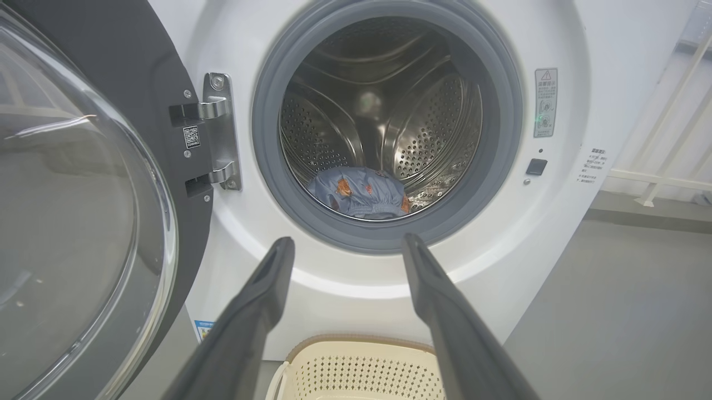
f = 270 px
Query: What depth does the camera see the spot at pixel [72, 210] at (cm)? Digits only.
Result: 17.6
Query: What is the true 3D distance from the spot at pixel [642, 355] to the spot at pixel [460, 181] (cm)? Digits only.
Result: 68.5
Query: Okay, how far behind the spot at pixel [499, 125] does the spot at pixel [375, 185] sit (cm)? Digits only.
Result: 16.3
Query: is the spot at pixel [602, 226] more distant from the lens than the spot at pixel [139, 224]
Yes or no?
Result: yes
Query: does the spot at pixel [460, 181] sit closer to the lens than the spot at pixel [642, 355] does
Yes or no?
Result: yes
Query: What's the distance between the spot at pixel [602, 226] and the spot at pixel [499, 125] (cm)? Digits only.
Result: 123.5
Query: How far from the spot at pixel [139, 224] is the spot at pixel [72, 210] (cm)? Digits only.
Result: 4.1
